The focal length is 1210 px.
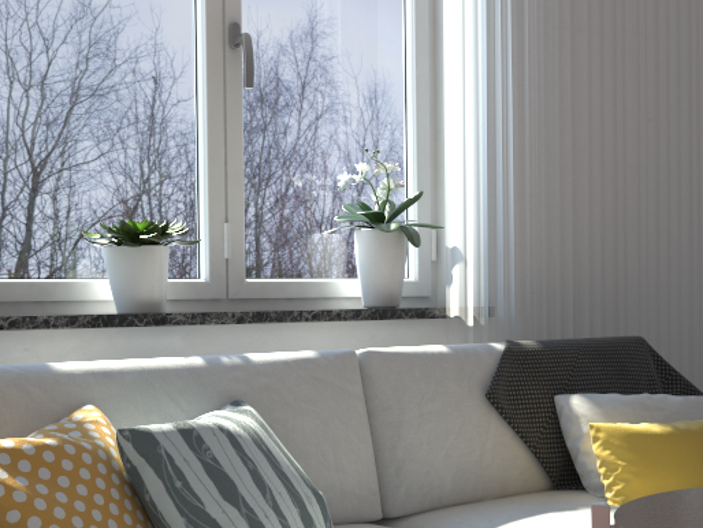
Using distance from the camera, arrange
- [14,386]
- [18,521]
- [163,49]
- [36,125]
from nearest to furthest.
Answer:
[18,521]
[14,386]
[36,125]
[163,49]

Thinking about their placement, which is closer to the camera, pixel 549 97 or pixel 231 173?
pixel 231 173

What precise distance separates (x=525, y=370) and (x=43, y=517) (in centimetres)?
150

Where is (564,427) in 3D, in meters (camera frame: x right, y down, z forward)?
(0.55, 0.42, 3.08)

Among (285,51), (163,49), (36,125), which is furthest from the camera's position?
(285,51)

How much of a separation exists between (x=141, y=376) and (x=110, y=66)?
986mm

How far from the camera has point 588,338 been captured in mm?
3387

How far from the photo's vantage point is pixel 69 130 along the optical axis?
3075mm

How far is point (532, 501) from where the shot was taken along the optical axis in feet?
9.56

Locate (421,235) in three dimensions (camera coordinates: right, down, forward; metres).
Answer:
(0.22, -0.08, 3.69)

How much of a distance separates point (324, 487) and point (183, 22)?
1.34 meters

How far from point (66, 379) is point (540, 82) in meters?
1.80

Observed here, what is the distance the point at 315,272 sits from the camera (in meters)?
3.50

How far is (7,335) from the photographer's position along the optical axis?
8.87 ft

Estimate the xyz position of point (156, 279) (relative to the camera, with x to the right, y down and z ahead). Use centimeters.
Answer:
(-47, 4, 294)

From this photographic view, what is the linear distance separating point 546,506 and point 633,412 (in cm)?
42

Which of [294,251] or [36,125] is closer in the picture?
[36,125]

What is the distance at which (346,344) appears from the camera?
3247 millimetres

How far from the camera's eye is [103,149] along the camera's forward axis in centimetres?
313

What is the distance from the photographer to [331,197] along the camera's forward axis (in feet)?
11.6

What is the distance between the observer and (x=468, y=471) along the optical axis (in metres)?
2.94

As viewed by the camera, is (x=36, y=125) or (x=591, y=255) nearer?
(x=36, y=125)

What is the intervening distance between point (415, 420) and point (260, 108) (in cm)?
104
